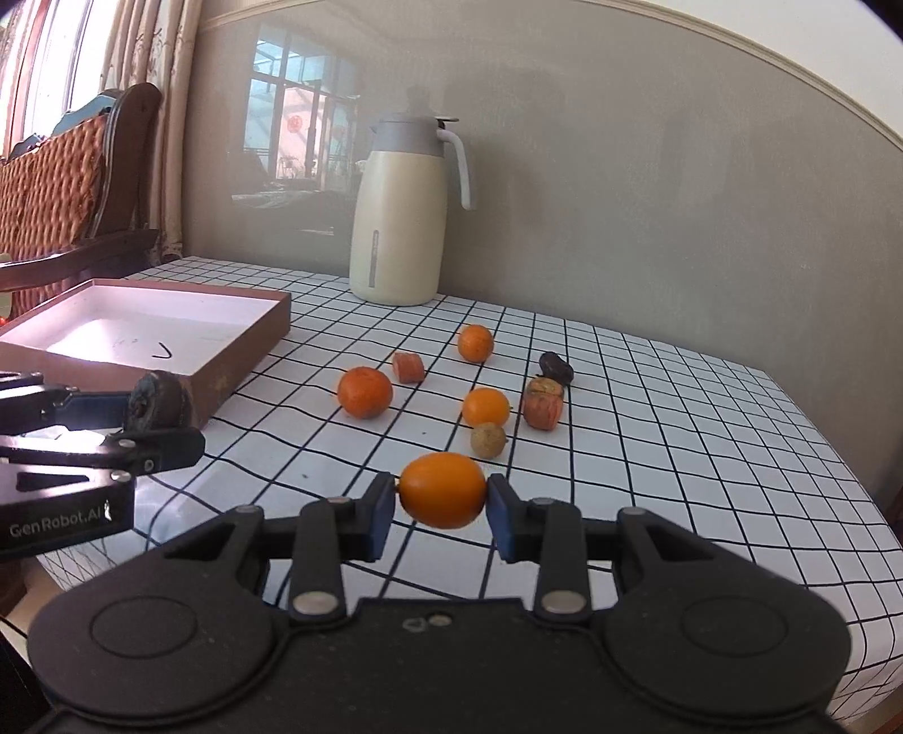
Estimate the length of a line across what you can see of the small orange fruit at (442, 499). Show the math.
Physical span ≈ 2.6 cm
Edge pixels: (442, 452), (442, 528)
Span in pixels = 528 − 452 = 76 px
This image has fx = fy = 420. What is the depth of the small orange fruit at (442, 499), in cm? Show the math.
Depth = focal length × physical span ÷ span in pixels = 420 × 2.6 ÷ 76 = 14.4 cm
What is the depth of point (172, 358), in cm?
36.6
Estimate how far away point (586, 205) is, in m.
0.583
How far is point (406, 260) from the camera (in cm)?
55.5
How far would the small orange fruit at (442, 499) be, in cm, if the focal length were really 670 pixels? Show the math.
Depth = focal length × physical span ÷ span in pixels = 670 × 2.6 ÷ 76 = 22.9 cm
